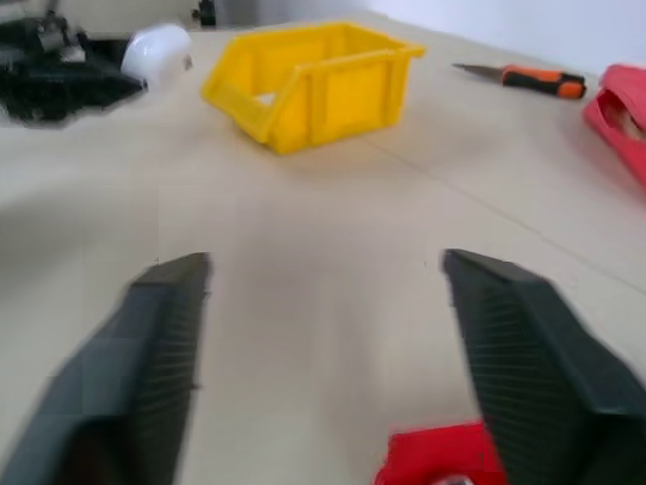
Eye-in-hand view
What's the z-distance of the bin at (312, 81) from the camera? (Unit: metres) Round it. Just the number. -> 0.40
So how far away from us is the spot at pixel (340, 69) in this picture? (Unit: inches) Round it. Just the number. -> 16
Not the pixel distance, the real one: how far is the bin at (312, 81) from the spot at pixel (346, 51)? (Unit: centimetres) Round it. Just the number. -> 17
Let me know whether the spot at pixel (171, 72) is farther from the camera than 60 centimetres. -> no
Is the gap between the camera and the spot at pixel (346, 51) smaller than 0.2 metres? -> no
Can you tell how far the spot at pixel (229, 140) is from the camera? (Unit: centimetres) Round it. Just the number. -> 46
